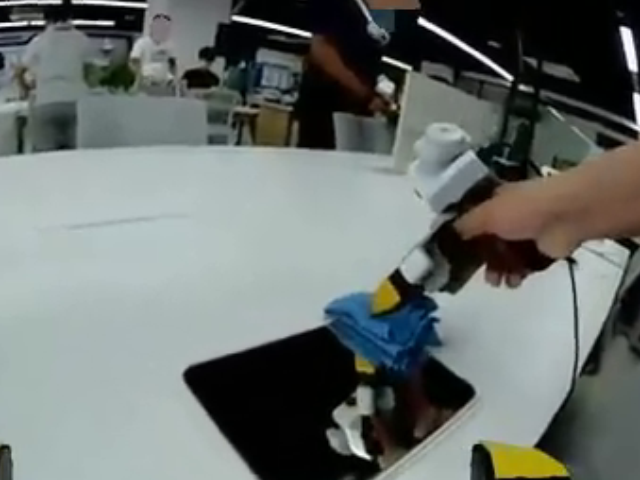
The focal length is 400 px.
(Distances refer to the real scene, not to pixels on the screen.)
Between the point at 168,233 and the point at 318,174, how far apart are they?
2.186 ft

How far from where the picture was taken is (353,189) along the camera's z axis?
1.101 m

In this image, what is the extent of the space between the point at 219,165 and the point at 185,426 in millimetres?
916

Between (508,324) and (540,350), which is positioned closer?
(540,350)

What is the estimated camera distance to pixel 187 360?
1.071 feet

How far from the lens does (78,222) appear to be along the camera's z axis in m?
0.563

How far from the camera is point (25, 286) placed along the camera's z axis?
1.203 ft

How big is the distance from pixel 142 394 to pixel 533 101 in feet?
7.778

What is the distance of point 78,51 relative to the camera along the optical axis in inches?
81.69

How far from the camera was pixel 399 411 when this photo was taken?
0.317 metres

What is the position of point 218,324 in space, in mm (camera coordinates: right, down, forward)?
(-102, 85, 389)

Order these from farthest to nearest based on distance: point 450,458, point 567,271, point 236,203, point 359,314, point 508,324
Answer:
point 567,271, point 236,203, point 508,324, point 359,314, point 450,458

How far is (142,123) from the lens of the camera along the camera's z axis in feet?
3.943

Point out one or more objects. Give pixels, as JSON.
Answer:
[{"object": "mirror", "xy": [323, 412]}]

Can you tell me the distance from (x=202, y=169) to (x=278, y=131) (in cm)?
361.6

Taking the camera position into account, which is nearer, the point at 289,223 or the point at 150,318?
the point at 150,318

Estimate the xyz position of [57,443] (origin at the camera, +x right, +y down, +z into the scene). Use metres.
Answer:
(-0.177, 0.140, 0.206)

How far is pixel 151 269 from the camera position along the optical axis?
46.6 cm
